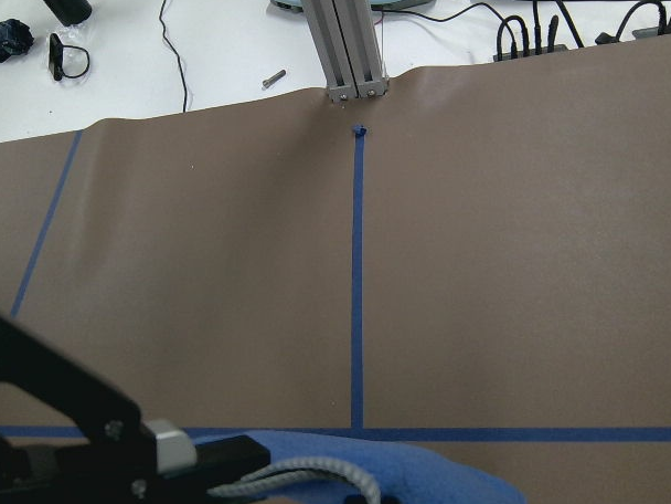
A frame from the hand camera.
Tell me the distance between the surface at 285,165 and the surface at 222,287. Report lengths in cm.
15.9 cm

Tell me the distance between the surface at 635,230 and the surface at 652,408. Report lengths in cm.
15.2 cm

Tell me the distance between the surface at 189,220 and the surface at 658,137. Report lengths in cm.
48.6 cm

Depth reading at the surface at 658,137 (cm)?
48.3 cm

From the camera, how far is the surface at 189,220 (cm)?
57.8 cm

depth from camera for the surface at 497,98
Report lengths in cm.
55.2 cm

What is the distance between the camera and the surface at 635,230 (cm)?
44.6 cm

